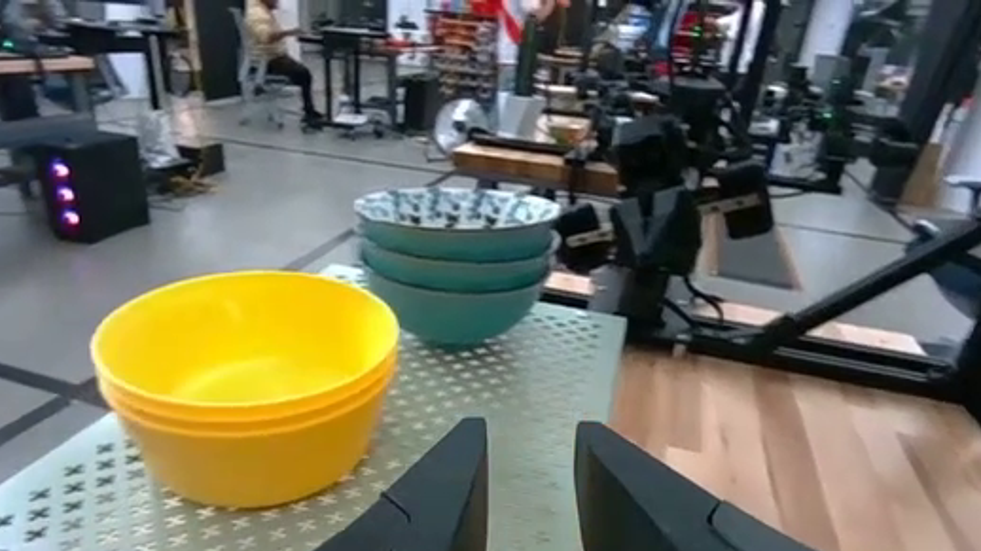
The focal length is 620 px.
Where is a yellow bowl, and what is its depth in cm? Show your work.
Position in the image: (247, 470)
Opposite edges: (143, 459), (368, 440)
Span in pixels = sqrt((368 - 143)**2 + (459 - 440)**2) = 226 px
Physical span ~ 8.7 cm
Depth = focal length * physical span / span in pixels = 620 * 8.7 / 226 = 23.9 cm
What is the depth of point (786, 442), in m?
0.601
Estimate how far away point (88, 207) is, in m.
3.314
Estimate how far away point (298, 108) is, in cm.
611.1
